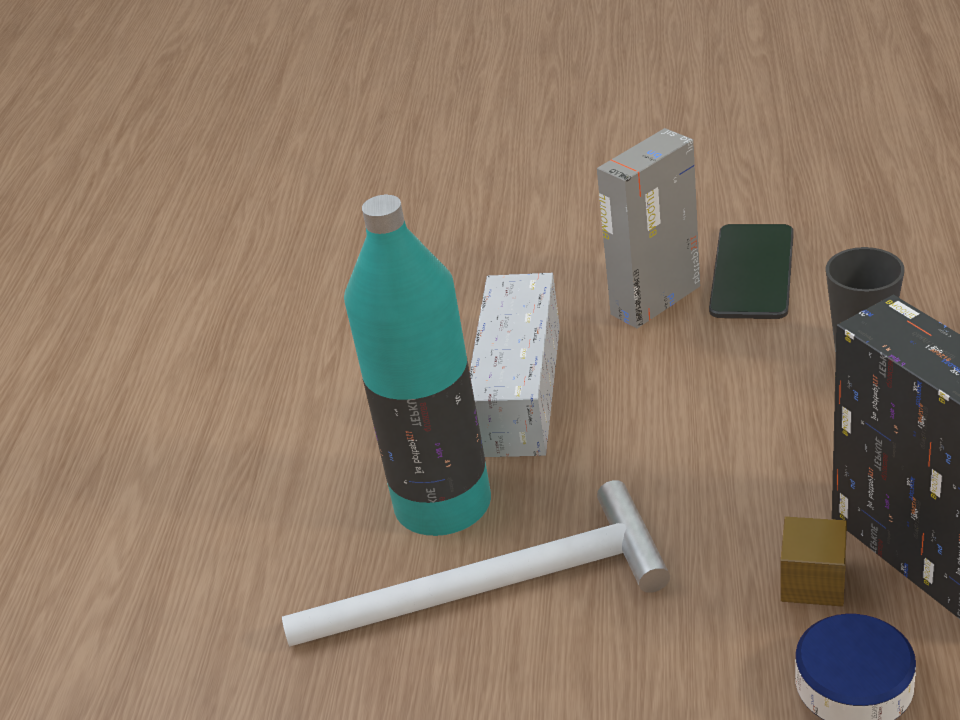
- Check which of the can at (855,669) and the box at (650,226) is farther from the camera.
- The box.
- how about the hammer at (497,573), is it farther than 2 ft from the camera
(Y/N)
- Y.
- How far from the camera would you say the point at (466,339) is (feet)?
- 4.8 ft.
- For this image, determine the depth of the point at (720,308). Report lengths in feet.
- 4.7 ft.
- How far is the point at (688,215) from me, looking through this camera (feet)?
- 4.6 ft.
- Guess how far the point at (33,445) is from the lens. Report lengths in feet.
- 4.6 ft.
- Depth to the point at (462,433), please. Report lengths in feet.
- 3.9 ft.
